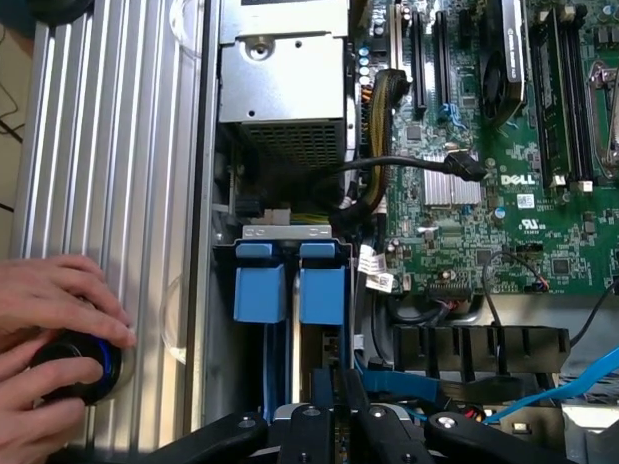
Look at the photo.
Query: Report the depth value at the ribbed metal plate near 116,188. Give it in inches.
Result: Approximately 15.2 in.
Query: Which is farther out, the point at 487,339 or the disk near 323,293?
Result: The point at 487,339.
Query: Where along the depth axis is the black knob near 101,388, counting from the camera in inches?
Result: Approximately 12.7 in.
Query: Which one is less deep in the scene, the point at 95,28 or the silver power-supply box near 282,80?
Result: The silver power-supply box near 282,80.
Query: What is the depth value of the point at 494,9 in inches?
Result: Approximately 11.5 in.
